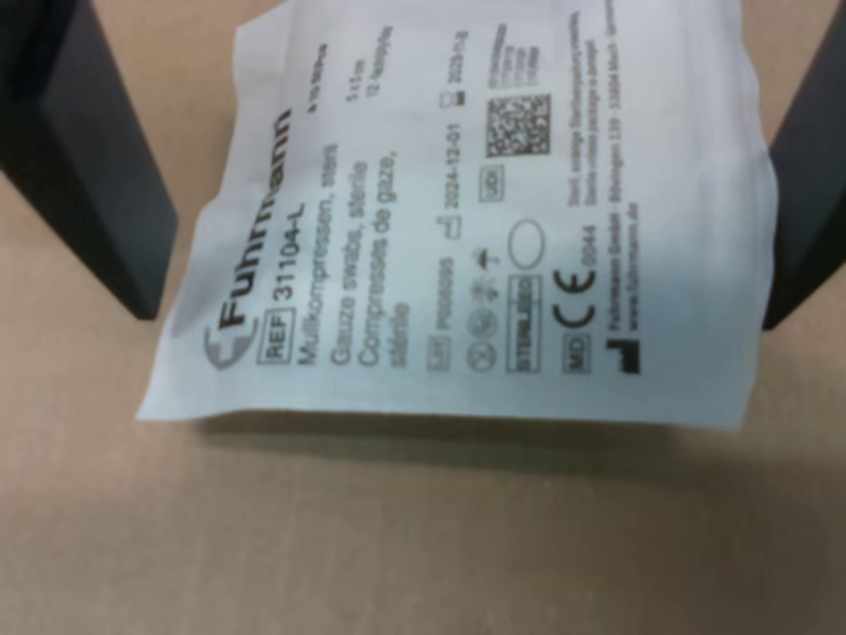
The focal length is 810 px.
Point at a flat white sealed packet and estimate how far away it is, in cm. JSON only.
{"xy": [476, 212], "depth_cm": 10.7}
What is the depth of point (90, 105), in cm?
9.2
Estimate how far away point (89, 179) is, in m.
0.092
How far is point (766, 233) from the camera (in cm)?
10.4
